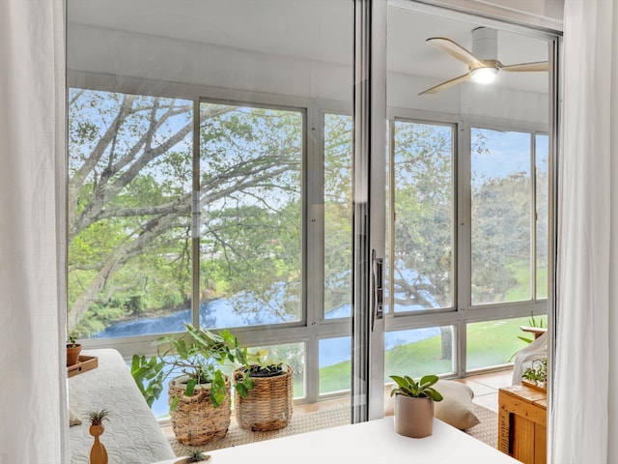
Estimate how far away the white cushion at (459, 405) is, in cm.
208.4
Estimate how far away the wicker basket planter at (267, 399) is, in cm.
156.9
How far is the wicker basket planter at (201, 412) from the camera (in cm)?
145.5
